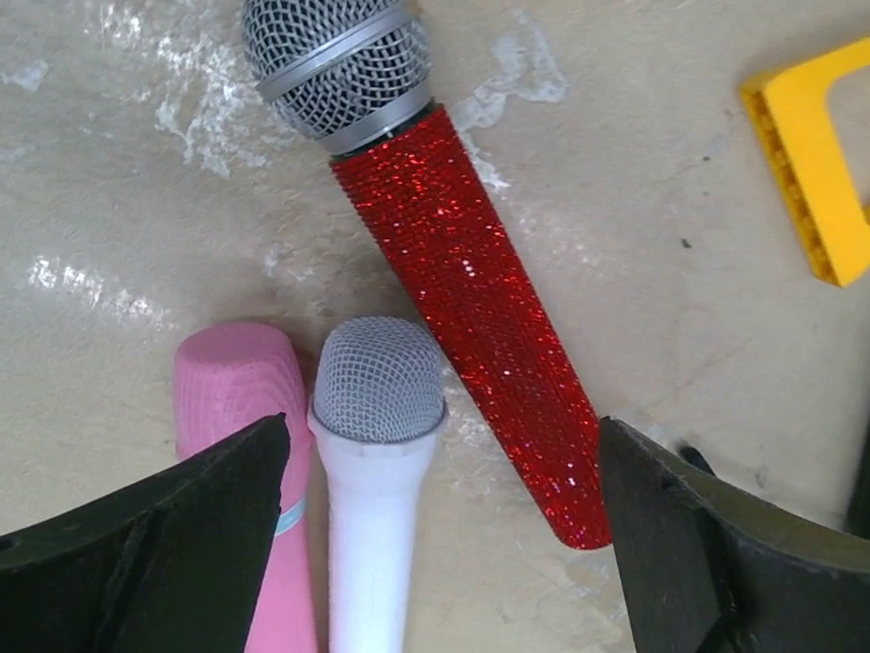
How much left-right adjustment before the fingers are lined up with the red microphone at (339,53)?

Left 2.5 centimeters.

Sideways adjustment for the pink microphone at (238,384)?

Left 6.5 centimeters.

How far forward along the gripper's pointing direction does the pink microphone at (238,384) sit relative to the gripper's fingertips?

2.7 centimeters.

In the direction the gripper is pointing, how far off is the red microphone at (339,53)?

6.4 centimeters.

